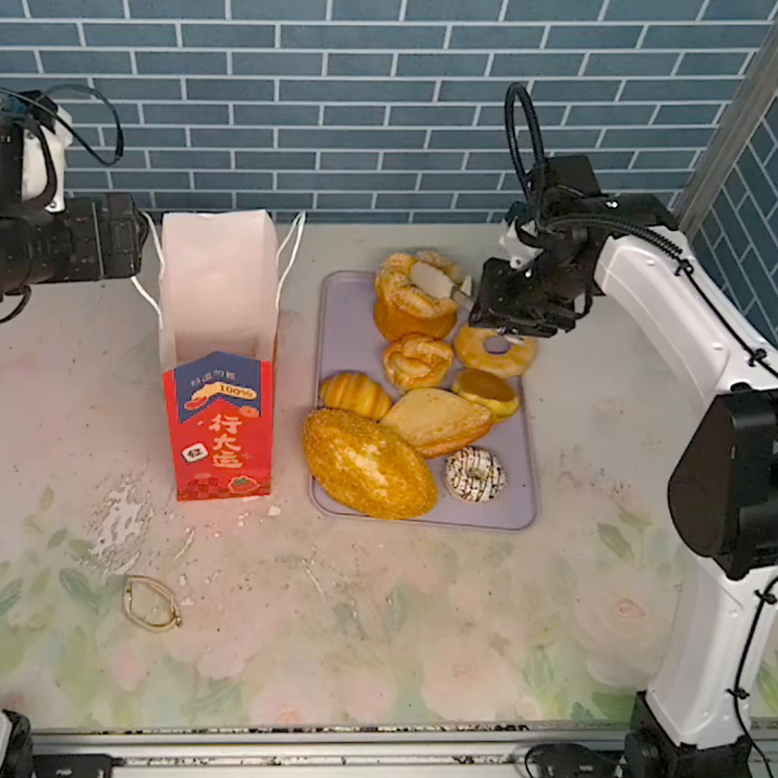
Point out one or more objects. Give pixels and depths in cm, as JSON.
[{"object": "red paper gift bag", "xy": [219, 264], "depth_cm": 93.0}, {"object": "small shell shaped bread", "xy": [412, 360], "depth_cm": 103.4}, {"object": "large seeded oval bread", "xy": [355, 459], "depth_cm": 90.7}, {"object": "flat tan bread slice", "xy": [436, 422], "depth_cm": 97.2}, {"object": "small orange bun", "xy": [486, 388], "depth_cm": 98.7}, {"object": "purple plastic tray", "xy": [349, 336], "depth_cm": 111.2}]
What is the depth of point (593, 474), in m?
0.979
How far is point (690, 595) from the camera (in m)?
0.604
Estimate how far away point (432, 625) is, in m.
0.857
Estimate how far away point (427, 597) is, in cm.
87.6
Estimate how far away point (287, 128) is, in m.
1.145
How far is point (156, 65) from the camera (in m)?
1.068
